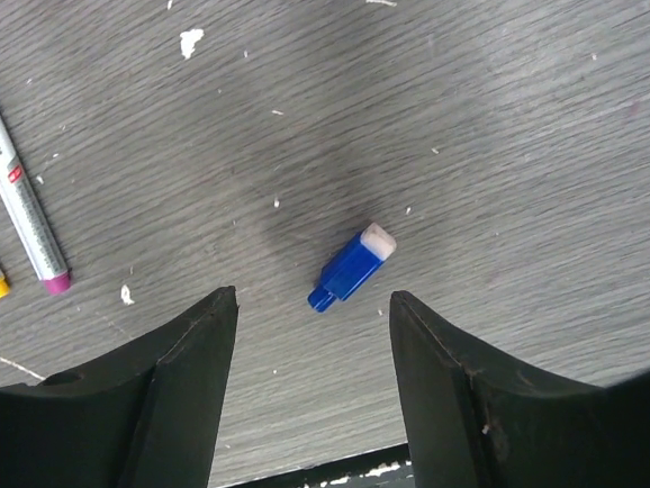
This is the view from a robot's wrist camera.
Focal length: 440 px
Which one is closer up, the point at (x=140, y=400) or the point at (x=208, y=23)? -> The point at (x=140, y=400)
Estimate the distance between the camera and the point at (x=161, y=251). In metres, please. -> 0.179 m
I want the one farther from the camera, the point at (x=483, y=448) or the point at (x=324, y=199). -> The point at (x=324, y=199)
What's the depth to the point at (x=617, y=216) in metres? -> 0.159 m
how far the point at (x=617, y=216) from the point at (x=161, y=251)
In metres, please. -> 0.174 m
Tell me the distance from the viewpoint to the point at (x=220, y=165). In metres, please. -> 0.164 m
